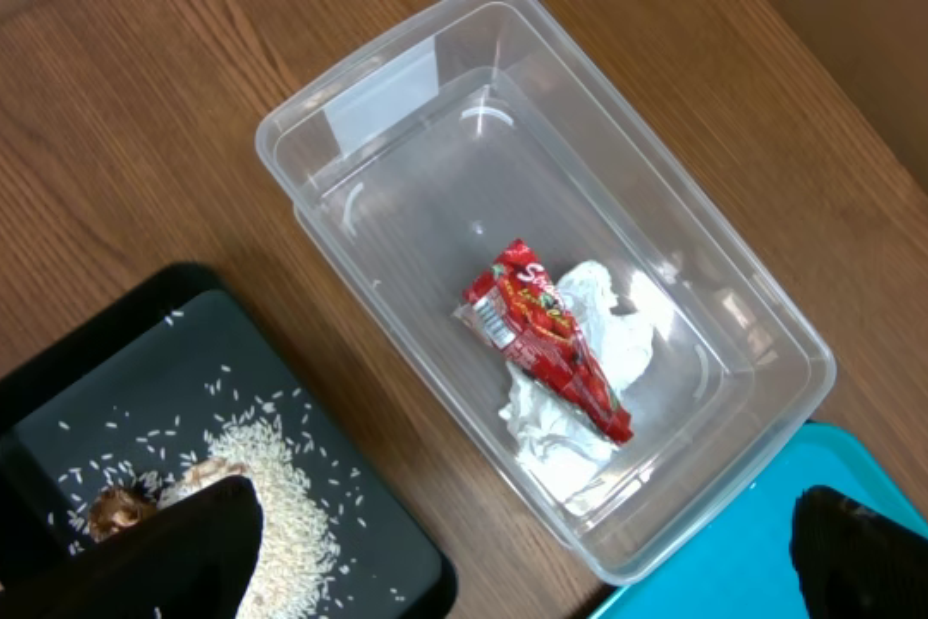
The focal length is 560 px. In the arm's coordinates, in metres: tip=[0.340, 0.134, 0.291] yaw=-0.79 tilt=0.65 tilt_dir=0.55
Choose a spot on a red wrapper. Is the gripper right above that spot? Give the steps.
Red wrapper: at (514, 310)
Going straight down, the gripper lands at: (453, 434)
Offset right in the picture ≈ 0.031 m
Offset up in the picture ≈ 0.076 m
Picture right, in the arm's axes = (cos(yaw), sin(yaw)) = (cos(-0.79), sin(-0.79)) = (0.704, -0.710)
Picture up, in the arm's axes = (-sin(yaw), cos(yaw)) = (0.710, 0.704)
Move = offset right × picture right + offset up × picture up = 0.031 × (0.704, -0.710) + 0.076 × (0.710, 0.704) = (0.076, 0.031) m
Goal = tip + move = (0.340, 0.134) + (0.076, 0.031) = (0.416, 0.165) m
Distance to move = √(0.076² + 0.031²) = 0.082 m
Lined up (within 0.02 m)? 0.082 ≥ 0.02, so no
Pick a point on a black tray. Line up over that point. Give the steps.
Black tray: at (124, 375)
Going straight down, the gripper lands at: (453, 434)
Offset right in the picture ≈ -0.212 m
Offset up in the picture ≈ 0.036 m
Picture right, in the arm's axes = (cos(yaw), sin(yaw)) = (cos(-0.79), sin(-0.79)) = (0.704, -0.710)
Picture up, in the arm's axes = (-sin(yaw), cos(yaw)) = (0.710, 0.704)
Move = offset right × picture right + offset up × picture up = -0.212 × (0.704, -0.710) + 0.036 × (0.710, 0.704) = (-0.124, 0.176) m
Goal = tip + move = (0.340, 0.134) + (-0.124, 0.176) = (0.216, 0.310) m
Distance to move = √((-0.124)² + 0.176²) = 0.215 m
Already lined up (within 0.02 m)? 0.215 ≥ 0.02, so no
